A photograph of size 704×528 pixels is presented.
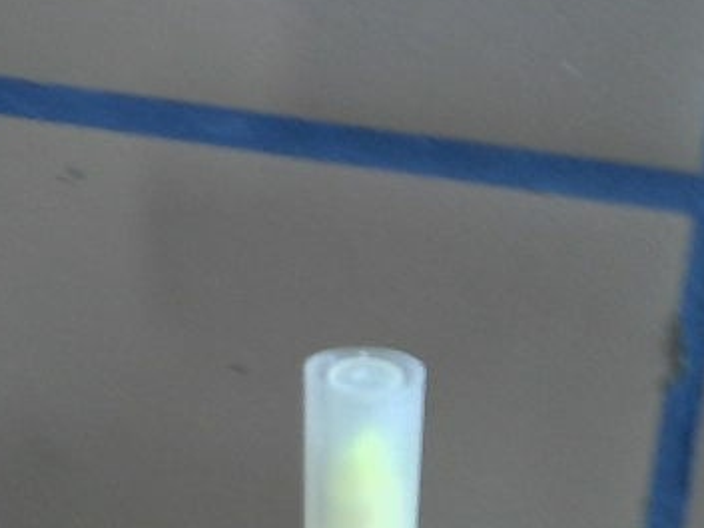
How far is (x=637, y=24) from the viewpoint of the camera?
230 mm

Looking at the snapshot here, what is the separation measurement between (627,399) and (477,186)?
6.4 centimetres

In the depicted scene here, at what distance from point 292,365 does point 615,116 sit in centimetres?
10.0

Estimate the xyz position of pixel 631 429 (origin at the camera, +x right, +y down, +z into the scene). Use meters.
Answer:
(0.069, 0.041, 0.235)

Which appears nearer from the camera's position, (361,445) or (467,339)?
(361,445)

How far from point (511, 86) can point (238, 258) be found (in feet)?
0.262

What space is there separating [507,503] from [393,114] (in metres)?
0.102

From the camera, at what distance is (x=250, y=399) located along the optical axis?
23.6 centimetres

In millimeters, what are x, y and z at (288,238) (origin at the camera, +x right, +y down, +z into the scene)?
(-16, -7, 234)

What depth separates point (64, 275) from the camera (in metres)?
0.235

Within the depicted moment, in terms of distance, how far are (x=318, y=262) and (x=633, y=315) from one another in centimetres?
7.8

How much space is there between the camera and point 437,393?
9.26 inches

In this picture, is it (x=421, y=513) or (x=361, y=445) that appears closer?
(x=361, y=445)

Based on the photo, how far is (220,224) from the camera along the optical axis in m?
0.234

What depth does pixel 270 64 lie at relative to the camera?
232mm

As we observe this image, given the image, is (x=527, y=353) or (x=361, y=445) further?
(x=527, y=353)

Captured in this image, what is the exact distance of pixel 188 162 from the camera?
23.3 centimetres

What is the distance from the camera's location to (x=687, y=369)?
234 mm

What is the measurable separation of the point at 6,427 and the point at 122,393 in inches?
1.30

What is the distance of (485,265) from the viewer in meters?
0.234

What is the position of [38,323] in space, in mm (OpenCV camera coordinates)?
(-82, 16, 236)
